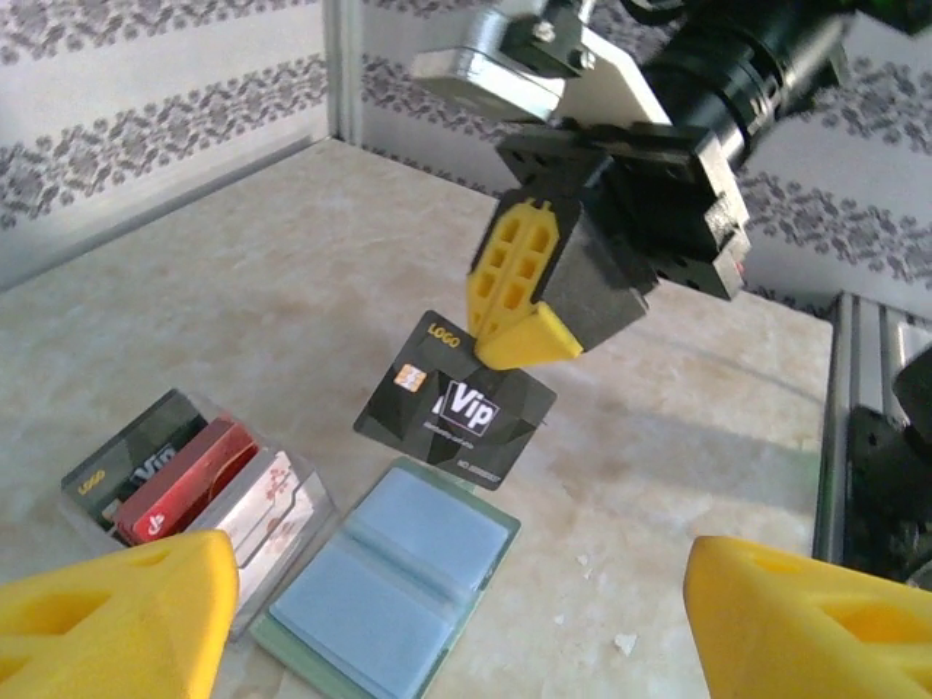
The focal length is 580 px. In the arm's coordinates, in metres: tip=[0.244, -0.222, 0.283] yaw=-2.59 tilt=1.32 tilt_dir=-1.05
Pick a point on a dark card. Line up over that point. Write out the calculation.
Dark card: at (460, 415)
Spot straight below the gripper: below the picture
Gap right in the picture ≈ 0.009 m
Gap up in the picture ≈ 0.112 m
Picture right, in the arm's axes = (cos(yaw), sin(yaw)) = (cos(-2.59), sin(-2.59)) = (-0.852, -0.524)
Picture up, in the arm's axes = (-sin(yaw), cos(yaw)) = (0.524, -0.852)
Move = gap right * picture right + gap up * picture up = 0.009 * (-0.852, -0.524) + 0.112 * (0.524, -0.852) = (0.051, -0.100) m
Goal = tip + move = (0.244, -0.222) + (0.051, -0.100) = (0.295, -0.322) m
Distance to move = sqrt(0.051^2 + (-0.100)^2) = 0.112 m
Lined up to begin with (within 0.02 m)? 0.112 >= 0.02, so no
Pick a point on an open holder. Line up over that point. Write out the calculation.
Open holder: at (393, 580)
Spot straight below the gripper: below the picture
Gap right in the picture ≈ -0.015 m
Gap up in the picture ≈ 0.129 m
Picture right, in the arm's axes = (cos(yaw), sin(yaw)) = (cos(-2.59), sin(-2.59)) = (-0.852, -0.524)
Picture up, in the arm's axes = (-sin(yaw), cos(yaw)) = (0.524, -0.852)
Move = gap right * picture right + gap up * picture up = -0.015 * (-0.852, -0.524) + 0.129 * (0.524, -0.852) = (0.080, -0.102) m
Goal = tip + move = (0.244, -0.222) + (0.080, -0.102) = (0.324, -0.324) m
Distance to move = sqrt(0.080^2 + (-0.102)^2) = 0.130 m
Lined up to begin with (within 0.02 m)? 0.130 >= 0.02, so no
